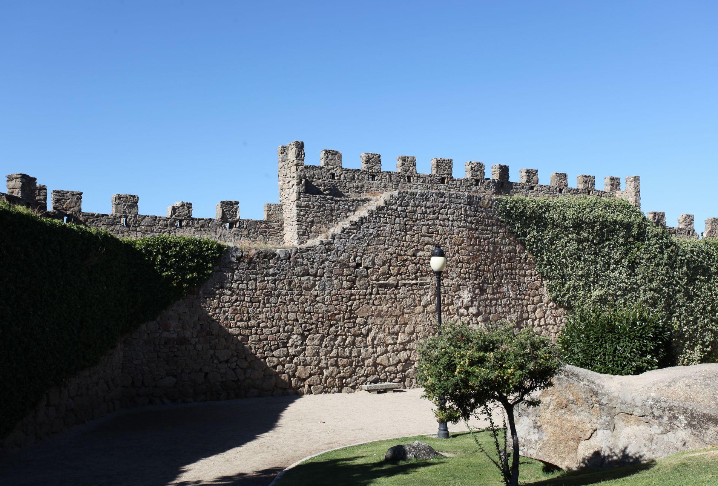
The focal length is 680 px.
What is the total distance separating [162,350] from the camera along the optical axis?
1590cm

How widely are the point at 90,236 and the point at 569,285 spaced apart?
46.4 ft

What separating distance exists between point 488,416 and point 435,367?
175 cm

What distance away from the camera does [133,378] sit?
611 inches

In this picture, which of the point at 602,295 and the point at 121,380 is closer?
the point at 121,380

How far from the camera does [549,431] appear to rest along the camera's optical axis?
32.8ft

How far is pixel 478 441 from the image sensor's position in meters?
11.6

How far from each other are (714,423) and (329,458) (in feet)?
18.6

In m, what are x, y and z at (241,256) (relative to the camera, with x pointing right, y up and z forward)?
(-2.93, -0.35, 16.99)

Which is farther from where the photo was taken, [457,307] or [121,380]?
[457,307]

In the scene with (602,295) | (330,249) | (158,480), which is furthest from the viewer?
(602,295)

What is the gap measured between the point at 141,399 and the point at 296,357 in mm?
3817

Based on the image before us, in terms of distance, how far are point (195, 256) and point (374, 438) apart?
6545 millimetres

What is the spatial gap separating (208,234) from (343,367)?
6.36 m

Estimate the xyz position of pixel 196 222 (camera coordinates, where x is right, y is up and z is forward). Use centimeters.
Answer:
(-496, 63, 2084)

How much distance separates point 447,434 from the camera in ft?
40.8

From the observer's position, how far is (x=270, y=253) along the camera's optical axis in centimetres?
1732

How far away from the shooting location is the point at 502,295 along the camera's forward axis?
20312 millimetres

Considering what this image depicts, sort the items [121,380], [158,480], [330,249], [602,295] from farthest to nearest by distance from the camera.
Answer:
[602,295] → [330,249] → [121,380] → [158,480]

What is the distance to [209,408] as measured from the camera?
15.1m

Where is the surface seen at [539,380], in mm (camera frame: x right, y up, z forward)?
(2318, -1769, 8723)

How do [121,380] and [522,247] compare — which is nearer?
[121,380]

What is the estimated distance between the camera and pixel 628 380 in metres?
10.7
